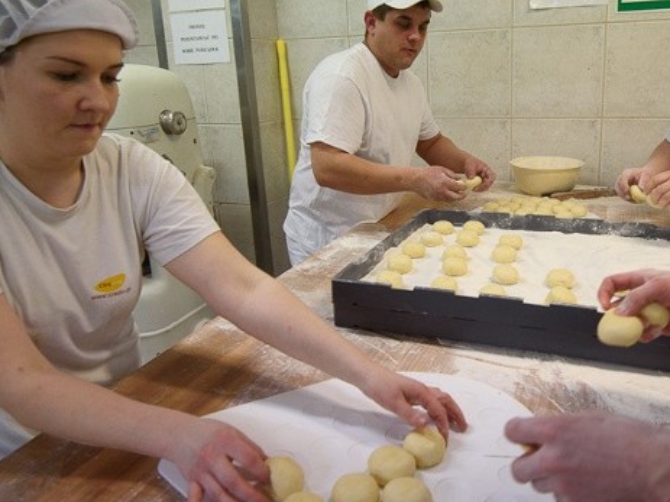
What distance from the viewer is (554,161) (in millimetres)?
2645

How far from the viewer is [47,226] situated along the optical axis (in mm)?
1268

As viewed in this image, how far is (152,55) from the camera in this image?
353 centimetres

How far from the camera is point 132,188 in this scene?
4.57 feet

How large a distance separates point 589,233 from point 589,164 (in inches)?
45.3

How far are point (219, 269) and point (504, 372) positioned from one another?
648 mm

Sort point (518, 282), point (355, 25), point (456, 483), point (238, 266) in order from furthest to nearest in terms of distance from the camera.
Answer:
point (355, 25) → point (518, 282) → point (238, 266) → point (456, 483)

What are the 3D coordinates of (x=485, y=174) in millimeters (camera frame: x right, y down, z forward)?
(679, -345, 2524)

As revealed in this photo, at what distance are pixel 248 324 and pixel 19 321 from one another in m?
0.40

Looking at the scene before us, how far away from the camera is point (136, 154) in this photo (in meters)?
1.43

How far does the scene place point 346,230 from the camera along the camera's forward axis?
2370mm

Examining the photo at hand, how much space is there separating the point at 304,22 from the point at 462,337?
2.46 meters

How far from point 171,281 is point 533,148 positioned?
1.86 metres

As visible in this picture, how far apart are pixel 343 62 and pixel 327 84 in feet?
0.39

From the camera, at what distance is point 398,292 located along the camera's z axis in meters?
1.33

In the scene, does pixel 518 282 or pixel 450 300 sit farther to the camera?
pixel 518 282

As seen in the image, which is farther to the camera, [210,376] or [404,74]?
[404,74]

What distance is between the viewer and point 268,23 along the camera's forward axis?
3.25m

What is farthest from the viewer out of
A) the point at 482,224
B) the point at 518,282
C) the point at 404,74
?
the point at 404,74

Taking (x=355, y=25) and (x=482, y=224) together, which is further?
(x=355, y=25)

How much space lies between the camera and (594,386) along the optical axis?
111 centimetres

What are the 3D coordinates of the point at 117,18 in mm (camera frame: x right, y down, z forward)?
(-407, -449, 1161)

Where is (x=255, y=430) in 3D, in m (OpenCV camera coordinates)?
(-0.13, 0.32, 1.10)
